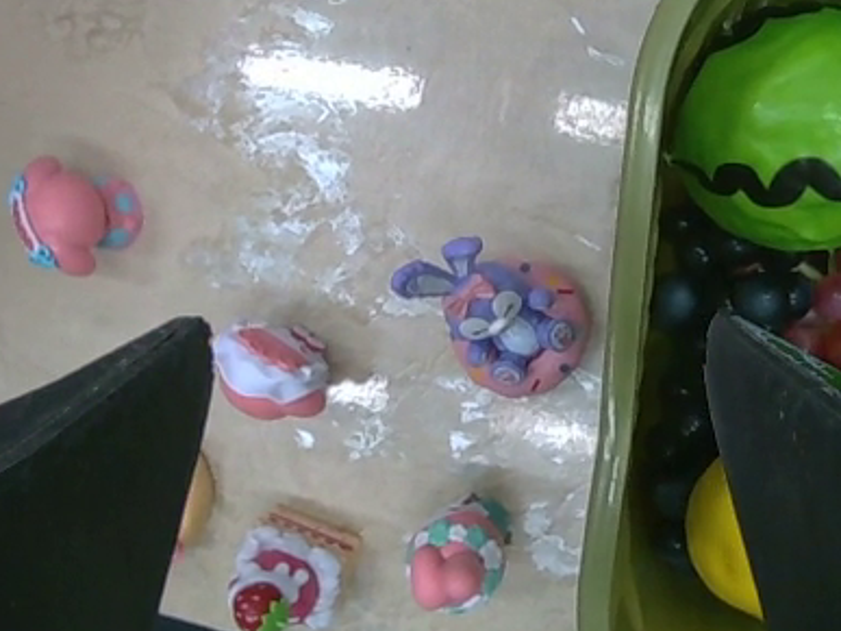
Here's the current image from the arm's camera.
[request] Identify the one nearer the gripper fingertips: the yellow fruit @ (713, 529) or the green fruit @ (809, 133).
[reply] The green fruit
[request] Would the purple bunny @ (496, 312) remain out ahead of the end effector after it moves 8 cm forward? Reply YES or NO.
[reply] YES
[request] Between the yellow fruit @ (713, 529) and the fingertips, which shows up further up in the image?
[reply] The fingertips
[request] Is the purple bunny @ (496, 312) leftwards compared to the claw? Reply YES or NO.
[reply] NO
